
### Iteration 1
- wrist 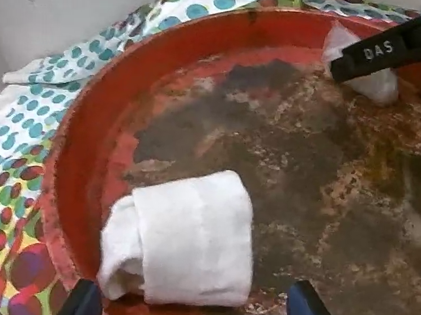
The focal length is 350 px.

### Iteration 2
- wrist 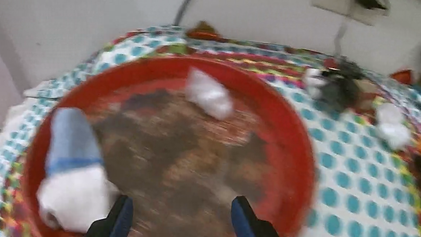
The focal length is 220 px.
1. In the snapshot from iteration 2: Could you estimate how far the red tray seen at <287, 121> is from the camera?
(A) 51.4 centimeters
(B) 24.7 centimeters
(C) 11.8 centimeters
(B)
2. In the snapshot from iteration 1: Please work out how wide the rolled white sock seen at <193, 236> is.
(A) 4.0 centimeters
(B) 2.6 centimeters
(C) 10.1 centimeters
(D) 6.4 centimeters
(D)
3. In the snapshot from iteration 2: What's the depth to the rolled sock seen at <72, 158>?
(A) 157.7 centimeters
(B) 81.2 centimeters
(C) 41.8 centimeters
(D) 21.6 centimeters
(D)
